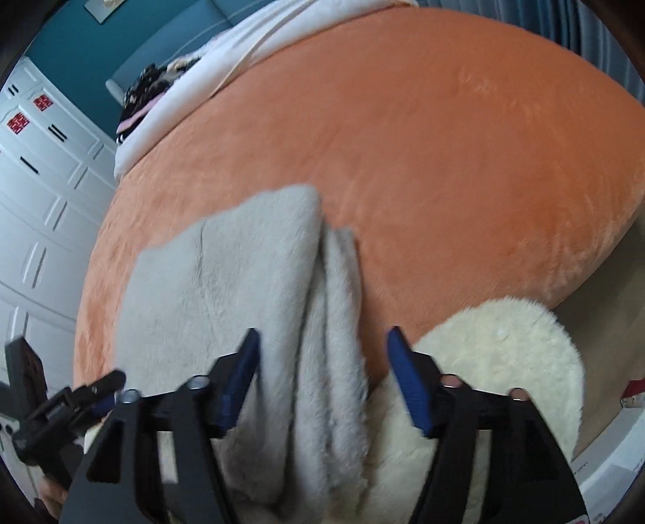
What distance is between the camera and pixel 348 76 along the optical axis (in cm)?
34.9

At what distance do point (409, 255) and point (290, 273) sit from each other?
0.09m

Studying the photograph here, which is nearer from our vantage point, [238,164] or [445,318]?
[445,318]

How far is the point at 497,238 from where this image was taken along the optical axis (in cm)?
14.9

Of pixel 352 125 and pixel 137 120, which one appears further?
pixel 137 120

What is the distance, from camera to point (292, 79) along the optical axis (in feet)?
1.47

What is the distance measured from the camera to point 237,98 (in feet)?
1.77

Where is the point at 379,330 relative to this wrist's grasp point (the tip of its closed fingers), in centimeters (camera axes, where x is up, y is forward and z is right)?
(-0.3, 3.0, 3.6)

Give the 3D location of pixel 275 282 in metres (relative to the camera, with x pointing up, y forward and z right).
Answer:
(-0.007, 0.135, -0.026)

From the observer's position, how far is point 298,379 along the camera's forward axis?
0.11m

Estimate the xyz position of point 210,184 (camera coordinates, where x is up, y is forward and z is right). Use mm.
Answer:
(133, 344, -174)

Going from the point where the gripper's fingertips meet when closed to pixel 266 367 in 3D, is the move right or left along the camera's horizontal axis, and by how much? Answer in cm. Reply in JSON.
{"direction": "left", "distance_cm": 2.7}

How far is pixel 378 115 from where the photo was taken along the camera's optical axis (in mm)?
258

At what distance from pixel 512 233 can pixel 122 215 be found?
33.76 inches

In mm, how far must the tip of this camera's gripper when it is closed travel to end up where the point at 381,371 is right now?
48

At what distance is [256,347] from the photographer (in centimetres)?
10.8

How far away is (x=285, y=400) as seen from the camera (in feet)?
0.33

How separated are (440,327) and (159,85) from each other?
59.55 inches

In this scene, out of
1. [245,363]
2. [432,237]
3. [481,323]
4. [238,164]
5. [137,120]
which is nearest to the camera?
[245,363]

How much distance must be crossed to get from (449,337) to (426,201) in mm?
112

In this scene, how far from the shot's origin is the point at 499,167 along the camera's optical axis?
16.9 cm

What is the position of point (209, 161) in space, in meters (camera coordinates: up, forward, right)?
(0.201, 0.395, -0.209)

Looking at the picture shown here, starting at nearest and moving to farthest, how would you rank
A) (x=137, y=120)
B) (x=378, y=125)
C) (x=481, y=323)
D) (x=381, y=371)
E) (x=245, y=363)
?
(x=245, y=363) → (x=481, y=323) → (x=381, y=371) → (x=378, y=125) → (x=137, y=120)

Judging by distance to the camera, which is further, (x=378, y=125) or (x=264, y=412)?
(x=378, y=125)

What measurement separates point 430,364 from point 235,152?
0.40 m

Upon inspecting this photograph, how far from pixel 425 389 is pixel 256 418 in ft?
0.25

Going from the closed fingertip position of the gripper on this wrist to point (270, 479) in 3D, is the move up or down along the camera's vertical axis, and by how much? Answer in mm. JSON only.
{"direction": "down", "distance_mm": 65}
